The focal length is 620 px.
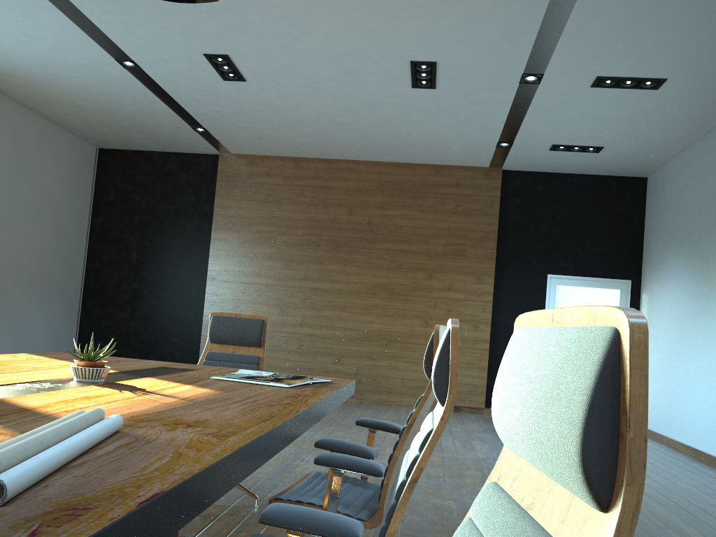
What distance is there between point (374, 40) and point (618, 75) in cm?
236

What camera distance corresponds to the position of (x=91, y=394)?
1.98 m

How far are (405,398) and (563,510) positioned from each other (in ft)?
28.5

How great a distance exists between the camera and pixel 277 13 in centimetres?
529

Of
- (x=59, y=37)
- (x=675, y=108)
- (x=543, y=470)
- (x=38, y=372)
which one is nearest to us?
(x=543, y=470)

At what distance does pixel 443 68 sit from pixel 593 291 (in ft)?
15.2

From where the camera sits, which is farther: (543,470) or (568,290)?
(568,290)

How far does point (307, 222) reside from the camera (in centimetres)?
962

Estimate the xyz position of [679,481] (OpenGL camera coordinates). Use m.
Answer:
(2.83, -1.62, -5.45)

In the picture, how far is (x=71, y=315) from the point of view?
985 centimetres

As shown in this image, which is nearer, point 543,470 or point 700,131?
point 543,470

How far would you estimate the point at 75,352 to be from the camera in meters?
9.98

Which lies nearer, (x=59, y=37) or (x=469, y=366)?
(x=59, y=37)

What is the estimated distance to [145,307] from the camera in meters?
9.93

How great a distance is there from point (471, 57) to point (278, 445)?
5038 mm

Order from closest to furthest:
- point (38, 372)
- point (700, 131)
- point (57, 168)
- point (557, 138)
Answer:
point (38, 372), point (700, 131), point (557, 138), point (57, 168)

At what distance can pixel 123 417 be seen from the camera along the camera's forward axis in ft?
5.26

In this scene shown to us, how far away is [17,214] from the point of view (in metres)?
8.38

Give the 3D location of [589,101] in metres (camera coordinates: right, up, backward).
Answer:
(2.46, 2.08, -6.59)

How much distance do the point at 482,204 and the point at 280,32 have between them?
15.2ft

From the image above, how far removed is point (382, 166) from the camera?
9.55 metres

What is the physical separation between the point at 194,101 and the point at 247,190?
7.48ft

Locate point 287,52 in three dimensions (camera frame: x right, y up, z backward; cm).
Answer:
(-69, 238, -602)
